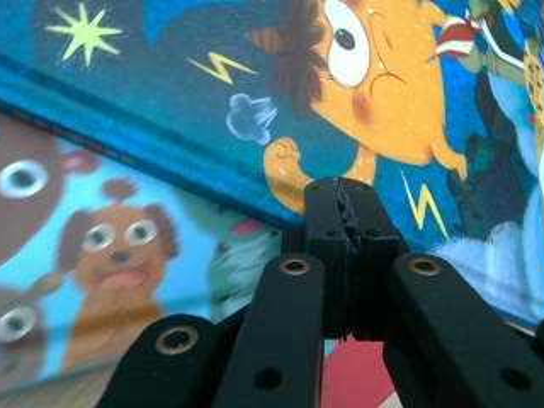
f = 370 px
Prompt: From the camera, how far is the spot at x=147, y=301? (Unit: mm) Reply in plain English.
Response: The spot at x=147, y=301 has a depth from the camera of 95 mm.

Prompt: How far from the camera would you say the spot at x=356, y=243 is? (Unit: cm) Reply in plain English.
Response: The spot at x=356, y=243 appears at a camera distance of 8.0 cm.

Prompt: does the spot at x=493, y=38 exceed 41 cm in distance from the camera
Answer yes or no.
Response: No.

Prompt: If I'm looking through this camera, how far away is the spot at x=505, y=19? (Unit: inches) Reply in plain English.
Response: The distance from the camera to the spot at x=505, y=19 is 7.8 in.

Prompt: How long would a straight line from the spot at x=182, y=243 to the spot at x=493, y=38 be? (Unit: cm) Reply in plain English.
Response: The segment joining the spot at x=182, y=243 and the spot at x=493, y=38 has a length of 19.6 cm.

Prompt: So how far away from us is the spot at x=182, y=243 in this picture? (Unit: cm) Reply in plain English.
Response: Relative to the camera, the spot at x=182, y=243 sits at a depth of 10.2 cm.

